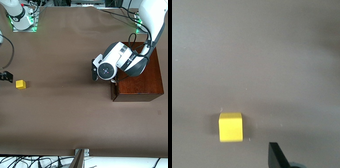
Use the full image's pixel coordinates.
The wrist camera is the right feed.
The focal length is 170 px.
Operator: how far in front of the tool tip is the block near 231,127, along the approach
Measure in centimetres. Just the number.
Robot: 20.0
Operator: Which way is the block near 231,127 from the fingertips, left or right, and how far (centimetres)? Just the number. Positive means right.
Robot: +1.3
